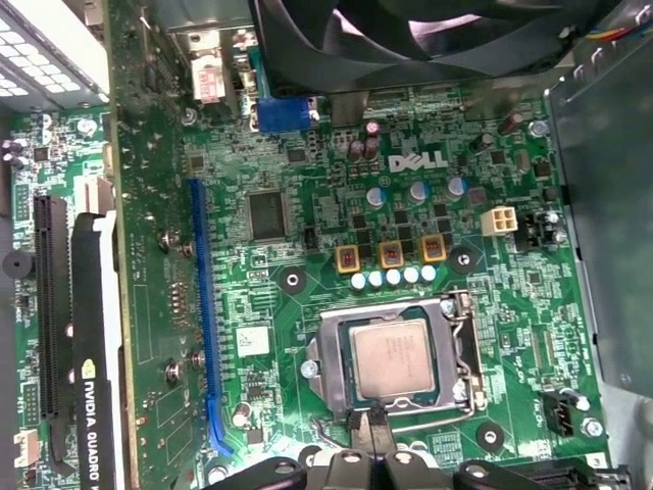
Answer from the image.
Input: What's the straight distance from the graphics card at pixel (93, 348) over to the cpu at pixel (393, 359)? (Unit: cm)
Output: Close to 11.0 cm.
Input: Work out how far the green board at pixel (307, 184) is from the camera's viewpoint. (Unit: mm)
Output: About 179 mm.
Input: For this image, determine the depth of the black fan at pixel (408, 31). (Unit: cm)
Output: Around 11.7 cm.
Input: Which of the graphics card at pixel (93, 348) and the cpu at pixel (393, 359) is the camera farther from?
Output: I think the cpu.
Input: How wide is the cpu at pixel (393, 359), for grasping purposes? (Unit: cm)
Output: Something like 3.1 cm.
